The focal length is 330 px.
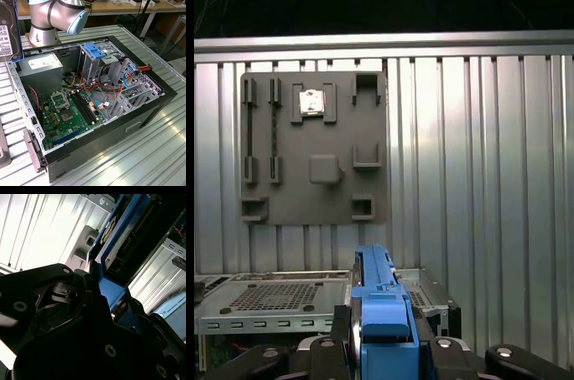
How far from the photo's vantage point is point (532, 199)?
0.497 m

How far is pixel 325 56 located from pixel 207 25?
1111 millimetres

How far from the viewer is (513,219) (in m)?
0.495

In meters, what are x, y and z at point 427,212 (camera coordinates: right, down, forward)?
(0.062, 0.033, 0.486)

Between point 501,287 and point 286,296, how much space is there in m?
0.311

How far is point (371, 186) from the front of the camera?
0.473m

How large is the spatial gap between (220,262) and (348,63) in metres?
0.345

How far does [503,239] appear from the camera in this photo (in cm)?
49.3

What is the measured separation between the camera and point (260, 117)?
0.457 metres

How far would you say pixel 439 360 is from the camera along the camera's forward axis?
0.327 ft

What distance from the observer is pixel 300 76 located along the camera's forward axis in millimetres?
463

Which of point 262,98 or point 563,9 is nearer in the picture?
point 262,98

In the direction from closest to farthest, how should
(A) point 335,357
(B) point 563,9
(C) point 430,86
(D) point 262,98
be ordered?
(A) point 335,357 < (D) point 262,98 < (C) point 430,86 < (B) point 563,9

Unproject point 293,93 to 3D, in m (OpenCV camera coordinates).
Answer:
(-0.127, -0.135, 0.455)

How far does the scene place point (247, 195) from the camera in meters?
0.451

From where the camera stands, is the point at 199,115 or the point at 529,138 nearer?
the point at 199,115

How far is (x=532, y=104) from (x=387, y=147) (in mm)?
222

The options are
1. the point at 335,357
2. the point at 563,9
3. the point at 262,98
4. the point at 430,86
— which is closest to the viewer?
the point at 335,357

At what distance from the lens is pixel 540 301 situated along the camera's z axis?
496 millimetres

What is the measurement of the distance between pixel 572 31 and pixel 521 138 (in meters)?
0.172

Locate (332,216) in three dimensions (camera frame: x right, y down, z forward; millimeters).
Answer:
(-74, 38, 469)

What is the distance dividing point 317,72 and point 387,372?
432 millimetres

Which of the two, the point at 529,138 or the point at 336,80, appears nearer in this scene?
the point at 336,80
